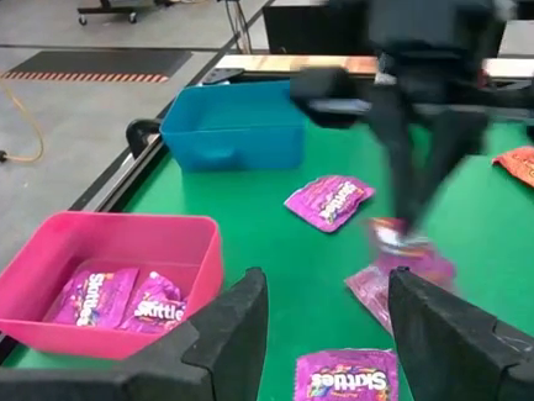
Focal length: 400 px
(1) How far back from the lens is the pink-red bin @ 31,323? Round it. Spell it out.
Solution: thirty-one centimetres
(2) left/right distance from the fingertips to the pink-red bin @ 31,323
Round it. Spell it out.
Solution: left by twenty-one centimetres
